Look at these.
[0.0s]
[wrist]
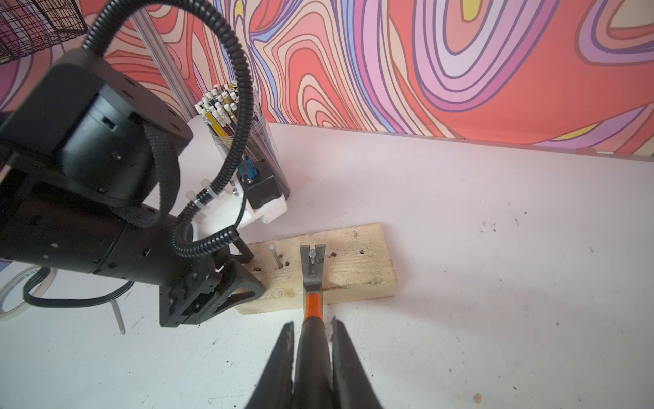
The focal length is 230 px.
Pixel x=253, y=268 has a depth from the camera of 11.9 inches.
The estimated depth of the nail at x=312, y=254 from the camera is 10.0 inches.
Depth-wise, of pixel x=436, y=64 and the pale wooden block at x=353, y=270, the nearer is the pale wooden block at x=353, y=270.
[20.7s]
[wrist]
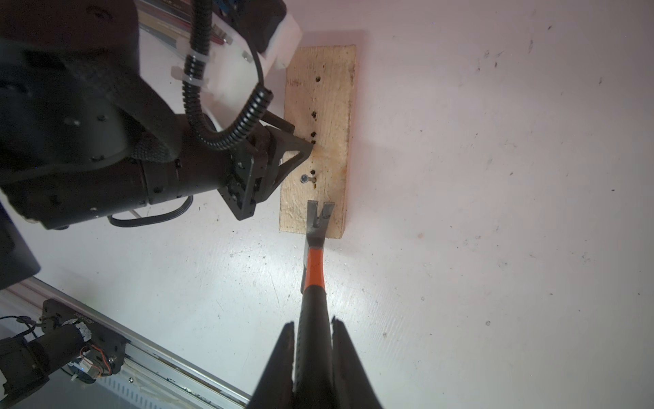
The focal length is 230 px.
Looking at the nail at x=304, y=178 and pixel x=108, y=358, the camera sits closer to the nail at x=304, y=178.
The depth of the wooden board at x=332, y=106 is 10.2 inches.
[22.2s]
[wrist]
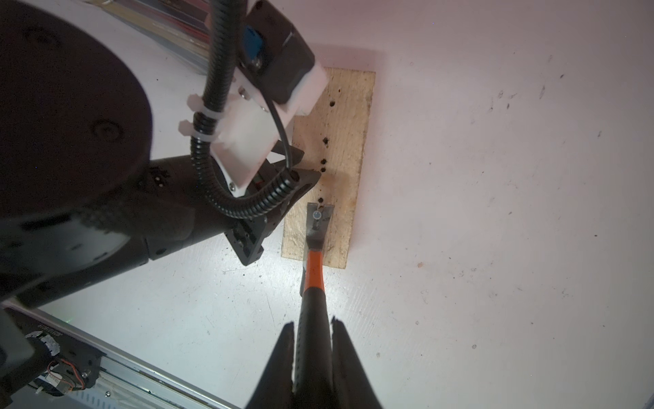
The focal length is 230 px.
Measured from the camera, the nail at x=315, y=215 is 10.1 inches away.
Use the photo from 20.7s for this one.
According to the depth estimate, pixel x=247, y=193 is 7.3 inches from the camera.
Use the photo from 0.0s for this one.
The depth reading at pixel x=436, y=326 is 10.2 inches.
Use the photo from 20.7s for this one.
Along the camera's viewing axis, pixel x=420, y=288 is 11.6 inches out.
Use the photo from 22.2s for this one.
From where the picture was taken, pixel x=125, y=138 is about 2.6 inches away.
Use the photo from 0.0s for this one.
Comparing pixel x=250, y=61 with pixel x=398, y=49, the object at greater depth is pixel x=250, y=61.
